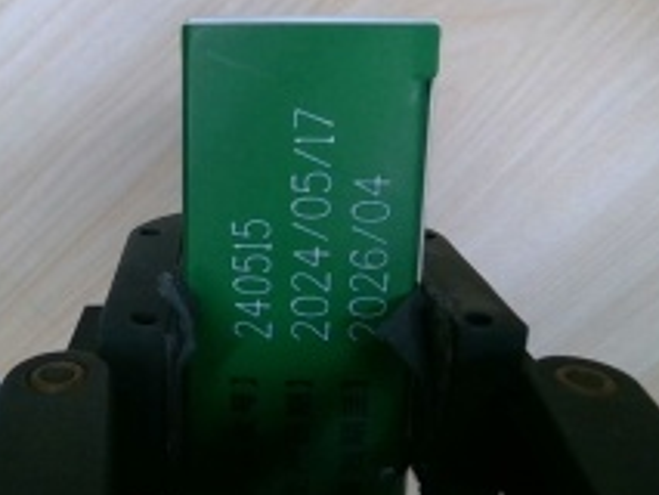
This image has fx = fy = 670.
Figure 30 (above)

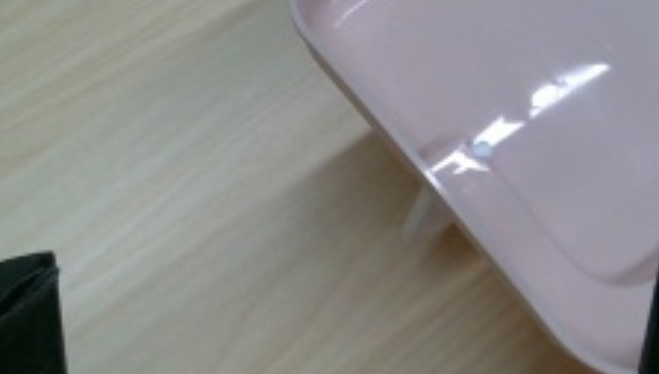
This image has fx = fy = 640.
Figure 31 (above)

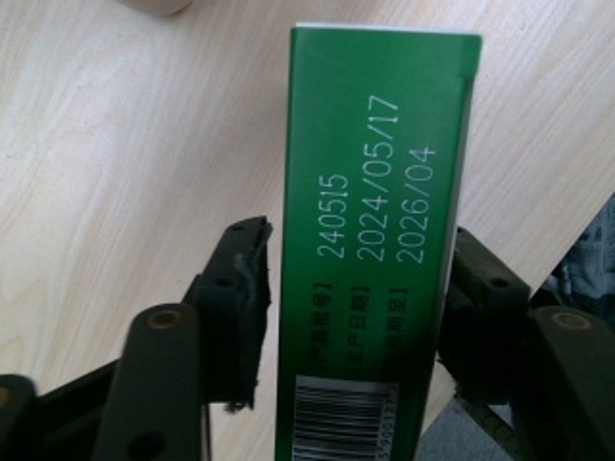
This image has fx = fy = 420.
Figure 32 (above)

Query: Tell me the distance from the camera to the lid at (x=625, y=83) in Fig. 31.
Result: 7.9 inches.
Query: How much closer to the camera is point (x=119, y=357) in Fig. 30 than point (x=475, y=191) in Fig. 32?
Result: 5.2 inches.
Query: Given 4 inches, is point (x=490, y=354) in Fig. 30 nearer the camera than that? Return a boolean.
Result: True
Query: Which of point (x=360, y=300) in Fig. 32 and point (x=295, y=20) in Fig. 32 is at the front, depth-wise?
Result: Point (x=360, y=300) in Fig. 32.
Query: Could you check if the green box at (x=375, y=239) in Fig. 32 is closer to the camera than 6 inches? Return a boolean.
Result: True
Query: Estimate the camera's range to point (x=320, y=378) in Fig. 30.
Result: 3.5 inches.
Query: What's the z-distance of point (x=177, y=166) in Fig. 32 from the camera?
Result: 8.2 inches.
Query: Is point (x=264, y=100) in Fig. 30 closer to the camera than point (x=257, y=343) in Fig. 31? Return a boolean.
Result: True
